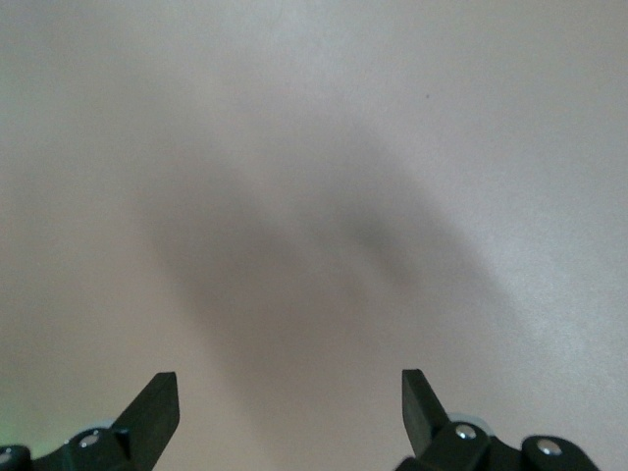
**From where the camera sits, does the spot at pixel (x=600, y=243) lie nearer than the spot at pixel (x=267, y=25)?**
yes

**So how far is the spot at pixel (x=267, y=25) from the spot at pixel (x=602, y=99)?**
approximately 31.1 centimeters

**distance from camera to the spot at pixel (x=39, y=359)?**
approximately 49.5 centimeters

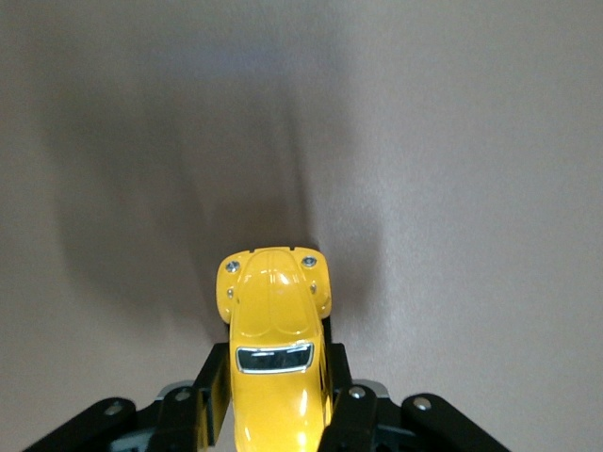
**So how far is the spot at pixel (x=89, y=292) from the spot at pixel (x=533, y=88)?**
approximately 21.1 centimeters

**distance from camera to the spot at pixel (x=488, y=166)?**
approximately 15.4 centimeters

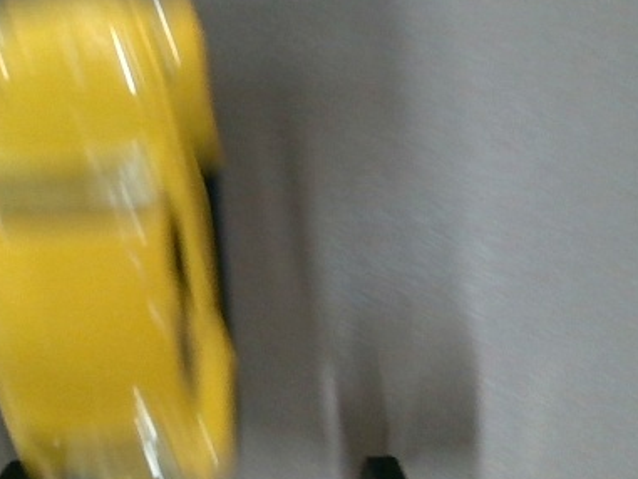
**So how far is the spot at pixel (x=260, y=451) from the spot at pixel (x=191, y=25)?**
approximately 9.4 centimeters

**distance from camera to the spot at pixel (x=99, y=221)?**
approximately 10.3 centimeters

